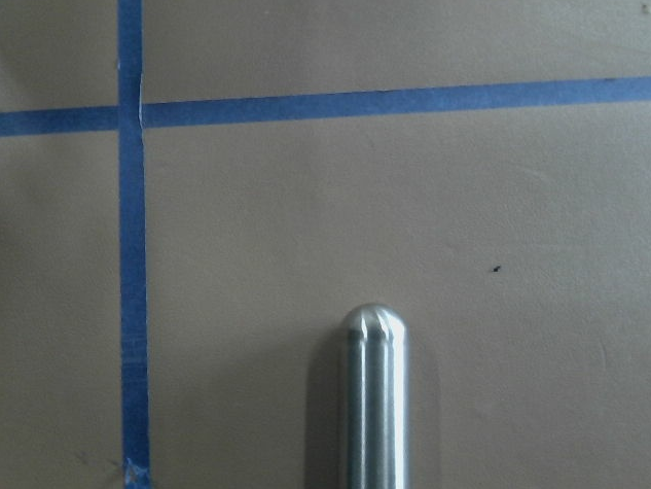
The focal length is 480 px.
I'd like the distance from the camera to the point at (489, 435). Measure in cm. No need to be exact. 17 cm
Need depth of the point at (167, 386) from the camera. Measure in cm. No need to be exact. 17 cm
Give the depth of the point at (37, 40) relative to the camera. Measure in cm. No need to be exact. 19 cm
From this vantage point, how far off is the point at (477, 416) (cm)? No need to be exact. 17 cm
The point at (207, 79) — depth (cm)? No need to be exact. 19 cm
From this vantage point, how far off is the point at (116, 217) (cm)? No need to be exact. 18 cm
